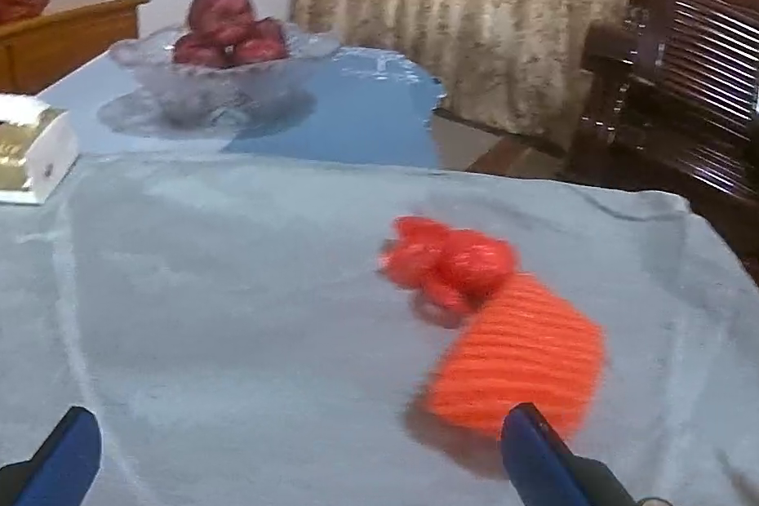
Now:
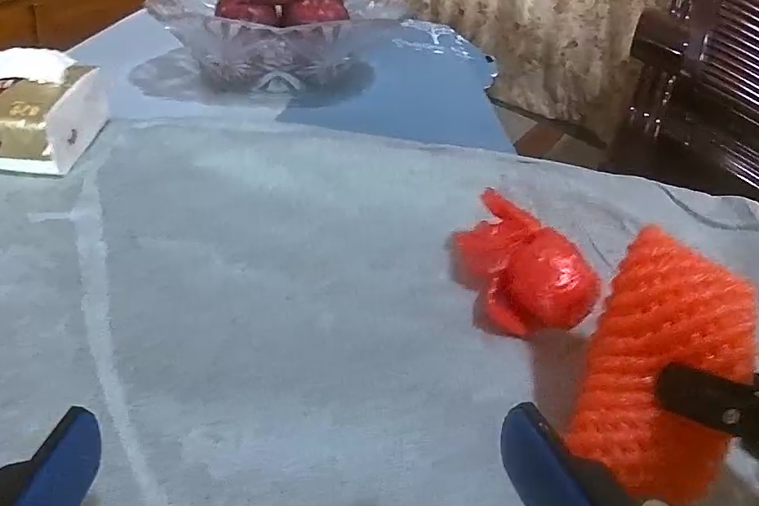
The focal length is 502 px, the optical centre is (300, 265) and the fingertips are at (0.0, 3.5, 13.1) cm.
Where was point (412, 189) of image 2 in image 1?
[332, 204]
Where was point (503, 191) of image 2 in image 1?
[408, 200]
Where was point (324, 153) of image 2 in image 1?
[258, 177]
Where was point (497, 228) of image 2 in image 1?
[400, 232]
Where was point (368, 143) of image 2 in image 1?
[296, 166]
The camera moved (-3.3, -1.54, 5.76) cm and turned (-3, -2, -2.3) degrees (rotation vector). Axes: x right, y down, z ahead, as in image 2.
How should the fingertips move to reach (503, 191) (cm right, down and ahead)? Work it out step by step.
Match in image 1: (408, 200)
Lens distortion: too large to triangulate
Depth ≈ 30.9 cm
Right of the camera ≈ 13.3 cm
Down from the camera ≈ -4.9 cm
From the fingertips = (right, down, depth) - fingertips = (13.3, -4.9, 30.9) - (0.0, 3.5, 13.1) = (13.3, -8.4, 17.8) cm
Between the fingers? no
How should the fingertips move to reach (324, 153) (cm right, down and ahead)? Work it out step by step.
Match in image 1: (258, 177)
Lens distortion: small
Without the rotation = (258, 177) rotated by (3, 2, 2.3) degrees = (279, 149)
Disparity in x = 279 - 324 = -45 px
Pixels from centre = 279 - 300 = -21 px
Depth = (focal length * move right - pixels from centre * move ahead) / disparity = (502 * (-3.3) - (-21) * 5.76) / (-45) = (-1656.6 - (-120.96)) / (-45) = -1535.64 / (-45) = 34.1 cm
Right of the camera ≈ 1.6 cm
Down from the camera ≈ -7.8 cm
From the fingertips = (right, down, depth) - fingertips = (1.6, -7.8, 34.1) - (0.0, 3.5, 13.1) = (1.6, -11.3, 21.0) cm
Between the fingers? no
